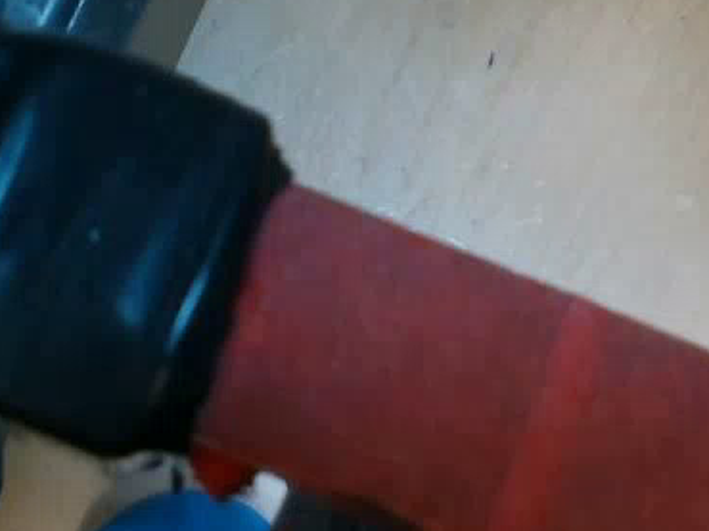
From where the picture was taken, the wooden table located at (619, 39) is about 0.31 metres away.
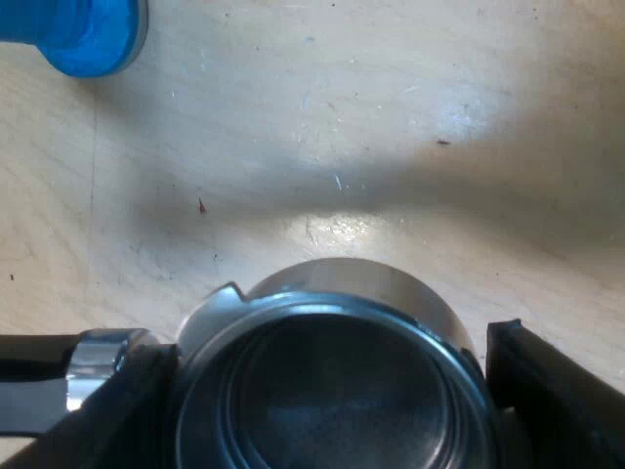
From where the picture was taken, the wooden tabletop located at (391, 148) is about 0.22 metres away.
